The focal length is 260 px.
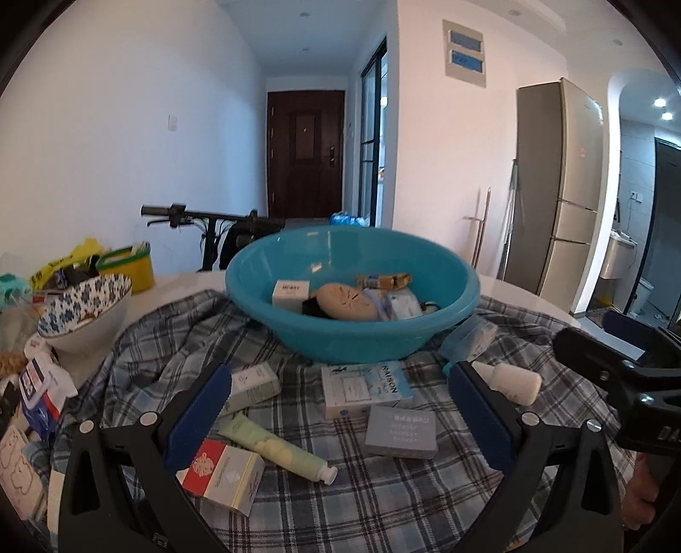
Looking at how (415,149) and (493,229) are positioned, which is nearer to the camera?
(415,149)

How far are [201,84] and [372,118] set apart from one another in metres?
1.740

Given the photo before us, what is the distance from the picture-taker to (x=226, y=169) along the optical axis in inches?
76.76

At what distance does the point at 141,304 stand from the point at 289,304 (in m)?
0.333

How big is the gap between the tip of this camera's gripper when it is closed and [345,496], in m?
0.139

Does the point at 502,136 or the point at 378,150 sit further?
the point at 378,150

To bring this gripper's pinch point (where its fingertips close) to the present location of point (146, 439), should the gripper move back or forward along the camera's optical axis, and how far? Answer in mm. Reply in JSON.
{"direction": "back", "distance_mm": 78}

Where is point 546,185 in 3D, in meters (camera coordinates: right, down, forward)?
(1.325, -0.656, 1.192)

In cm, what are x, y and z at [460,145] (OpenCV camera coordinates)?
(77.9, -92.0, 138.9)

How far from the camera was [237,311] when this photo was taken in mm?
383

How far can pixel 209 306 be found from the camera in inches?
14.52

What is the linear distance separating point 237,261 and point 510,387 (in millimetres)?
380

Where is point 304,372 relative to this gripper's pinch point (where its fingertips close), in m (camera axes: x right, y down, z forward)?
(-0.040, 0.061, 0.152)

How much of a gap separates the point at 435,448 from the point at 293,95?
4.483m

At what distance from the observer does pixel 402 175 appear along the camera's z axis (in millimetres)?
1476

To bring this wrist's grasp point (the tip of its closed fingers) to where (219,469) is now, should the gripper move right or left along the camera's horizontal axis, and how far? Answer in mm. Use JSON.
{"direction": "left", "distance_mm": 96}

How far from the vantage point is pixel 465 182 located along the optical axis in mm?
1505

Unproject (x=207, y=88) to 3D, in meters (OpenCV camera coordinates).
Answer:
(-0.932, -1.398, 1.260)

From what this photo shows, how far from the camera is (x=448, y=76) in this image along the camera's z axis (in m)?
1.162

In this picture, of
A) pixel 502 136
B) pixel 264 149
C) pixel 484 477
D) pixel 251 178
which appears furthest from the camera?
pixel 264 149

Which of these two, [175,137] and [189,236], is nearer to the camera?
[175,137]

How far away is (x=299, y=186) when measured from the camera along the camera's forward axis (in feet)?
13.043

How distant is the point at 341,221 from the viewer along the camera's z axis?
2767 millimetres

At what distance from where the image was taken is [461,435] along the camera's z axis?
211mm

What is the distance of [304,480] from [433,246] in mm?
396

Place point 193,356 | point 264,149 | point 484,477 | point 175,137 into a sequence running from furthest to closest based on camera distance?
point 264,149 > point 175,137 > point 193,356 > point 484,477

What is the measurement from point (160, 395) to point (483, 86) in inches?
83.41
